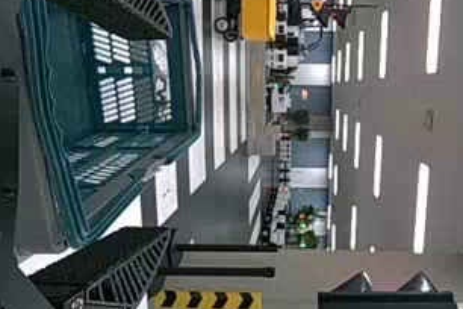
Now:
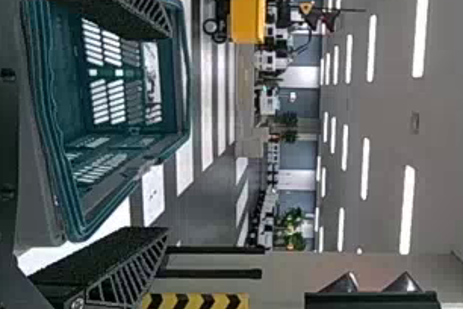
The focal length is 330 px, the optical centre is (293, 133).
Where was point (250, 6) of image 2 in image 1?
[261, 4]
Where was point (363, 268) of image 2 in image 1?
[377, 267]
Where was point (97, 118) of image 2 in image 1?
[107, 117]
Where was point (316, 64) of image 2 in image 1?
[328, 61]
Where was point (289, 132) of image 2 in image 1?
[301, 130]
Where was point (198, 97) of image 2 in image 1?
[211, 97]
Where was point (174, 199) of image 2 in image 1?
[187, 197]
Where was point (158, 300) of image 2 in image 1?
[172, 297]
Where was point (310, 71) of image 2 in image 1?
[322, 69]
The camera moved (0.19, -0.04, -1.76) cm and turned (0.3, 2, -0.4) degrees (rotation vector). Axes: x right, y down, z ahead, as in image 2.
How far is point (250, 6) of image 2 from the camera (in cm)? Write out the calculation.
Match in image 1: (261, 4)
Lens distortion: small
Corrected for the turn = (261, 4) rotated by (-0.3, -2, 0.4) degrees = (250, 5)
Parallax in y = 5 - 6 = -1 px, too small to triangulate
Depth ~ 395.6 cm
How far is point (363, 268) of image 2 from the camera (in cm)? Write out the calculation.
Match in image 1: (377, 267)
Lens distortion: small
Corrected for the turn = (377, 267) rotated by (-0.3, -2, 0.4) degrees = (364, 268)
Parallax in x = 364 - 363 = 1 px, too small to triangulate
Depth ~ 286.0 cm
